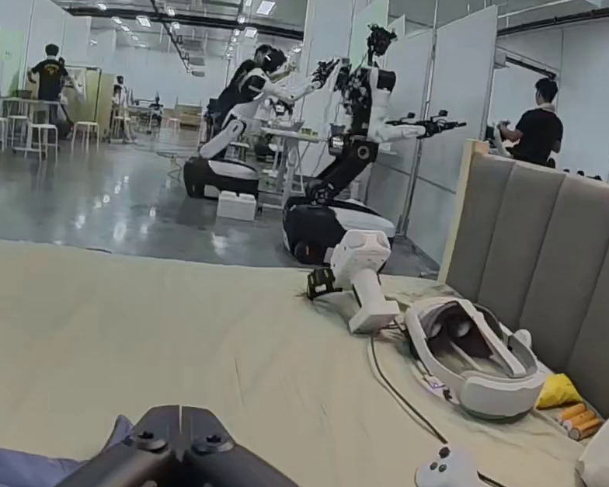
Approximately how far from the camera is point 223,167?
12.733 ft

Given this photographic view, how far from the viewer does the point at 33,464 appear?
1.082 ft

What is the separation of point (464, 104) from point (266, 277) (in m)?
2.328

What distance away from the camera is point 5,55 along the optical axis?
5.332 metres

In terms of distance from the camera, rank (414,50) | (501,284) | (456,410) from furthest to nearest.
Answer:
(414,50) → (501,284) → (456,410)

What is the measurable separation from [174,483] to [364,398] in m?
0.556

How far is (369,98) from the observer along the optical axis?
2.508 meters

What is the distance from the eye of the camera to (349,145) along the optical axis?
266.9 cm

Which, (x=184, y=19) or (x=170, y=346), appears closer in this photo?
(x=170, y=346)

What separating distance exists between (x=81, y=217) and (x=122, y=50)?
463.7 cm

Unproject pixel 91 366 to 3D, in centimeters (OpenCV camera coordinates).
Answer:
(-27.0, 16.6, 51.3)

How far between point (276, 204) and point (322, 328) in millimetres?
3229

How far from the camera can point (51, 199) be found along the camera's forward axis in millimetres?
3003

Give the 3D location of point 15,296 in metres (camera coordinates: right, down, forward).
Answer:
(-0.474, 0.096, 0.622)

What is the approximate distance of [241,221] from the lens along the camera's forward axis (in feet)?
11.136

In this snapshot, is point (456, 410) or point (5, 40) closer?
point (456, 410)

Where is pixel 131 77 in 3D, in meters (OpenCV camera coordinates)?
(-2.643, -2.654, 6.245)

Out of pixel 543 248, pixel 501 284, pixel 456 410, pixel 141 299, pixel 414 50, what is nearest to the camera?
pixel 456 410

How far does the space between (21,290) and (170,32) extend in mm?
6669

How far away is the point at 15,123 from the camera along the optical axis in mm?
4903

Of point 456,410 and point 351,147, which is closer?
point 456,410

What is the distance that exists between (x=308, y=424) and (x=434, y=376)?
259 millimetres

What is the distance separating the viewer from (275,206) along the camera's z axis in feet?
12.877
